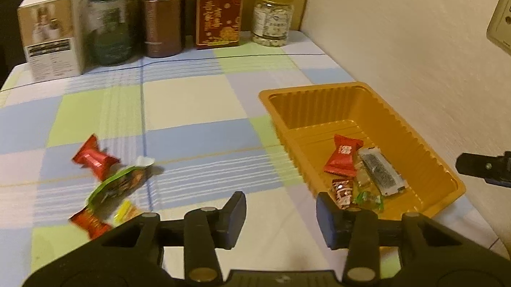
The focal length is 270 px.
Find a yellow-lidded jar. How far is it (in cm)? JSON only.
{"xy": [273, 17], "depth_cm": 61.8}
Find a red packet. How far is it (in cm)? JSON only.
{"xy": [342, 156], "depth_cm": 38.1}
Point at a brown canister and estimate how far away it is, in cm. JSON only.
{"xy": [161, 12], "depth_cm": 49.1}
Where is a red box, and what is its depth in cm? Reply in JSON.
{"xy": [219, 13], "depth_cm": 56.0}
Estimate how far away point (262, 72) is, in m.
0.568
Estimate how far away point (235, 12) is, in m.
0.576
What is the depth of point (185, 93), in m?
0.470
